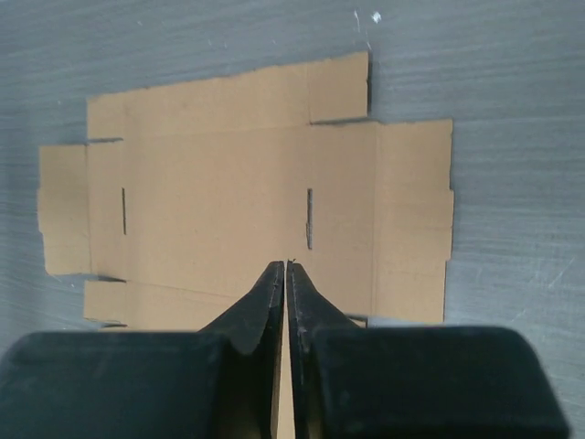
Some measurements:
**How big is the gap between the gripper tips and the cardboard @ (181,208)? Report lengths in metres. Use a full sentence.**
The straight-line distance between the gripper tips and the cardboard @ (181,208) is 0.298 metres.

